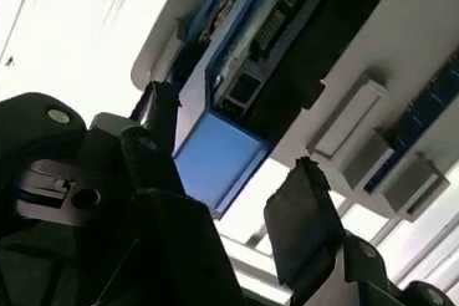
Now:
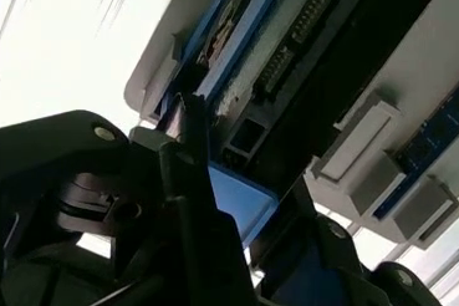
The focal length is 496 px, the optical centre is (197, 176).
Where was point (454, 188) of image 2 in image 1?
[440, 164]
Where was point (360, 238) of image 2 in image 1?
[352, 214]
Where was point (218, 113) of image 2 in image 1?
[218, 76]
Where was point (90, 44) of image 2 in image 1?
[99, 29]
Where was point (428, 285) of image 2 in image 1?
[418, 260]
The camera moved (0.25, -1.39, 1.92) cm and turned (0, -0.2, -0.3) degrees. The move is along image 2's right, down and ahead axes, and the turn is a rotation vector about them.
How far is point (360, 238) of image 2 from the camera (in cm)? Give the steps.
In image 1: (352, 214)
Lens distortion: small
With the camera's turn undone = (352, 214) rotated by (0, 0.2, 0.3) degrees = (354, 215)
Shift in y = 215 - 238 = -23 px
Pixels from centre = 215 - 176 = 39 px
Depth = (focal length * move down - pixels from centre * move ahead) / shift = (496 * (-1.39) - 39 * 1.92) / (-23) = (-689.44 - 74.88) / (-23) = -764.32 / (-23) = 33.2 cm
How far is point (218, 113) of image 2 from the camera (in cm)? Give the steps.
In image 1: (218, 76)
Lens distortion: small
With the camera's turn undone = (218, 76) rotated by (0, 0.2, 0.3) degrees = (220, 76)
Shift in y = 76 - 113 = -37 px
Pixels from centre = 76 - 176 = -100 px
Depth = (focal length * move down - pixels from centre * move ahead) / shift = (496 * (-1.39) - (-100) * 1.92) / (-37) = (-689.44 - (-192)) / (-37) = -497.44 / (-37) = 13.4 cm
